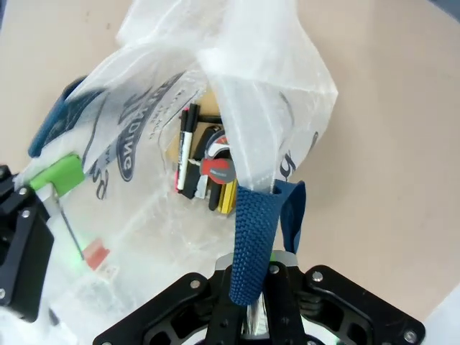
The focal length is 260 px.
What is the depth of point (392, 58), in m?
0.28
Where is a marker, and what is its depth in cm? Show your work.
Position in the image: (192, 118)
Opposite edges: (177, 188), (195, 104)
Apparent size = √((195 − 177)² + (188 − 104)²) = 86 px
Actual size ≈ 12.0 cm
Distance = focal length × actual size / apparent size = 260 × 12.0 / 86 = 36.3 cm
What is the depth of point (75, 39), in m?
0.34
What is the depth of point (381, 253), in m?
0.40
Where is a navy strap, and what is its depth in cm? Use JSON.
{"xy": [259, 210], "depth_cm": 8.4}
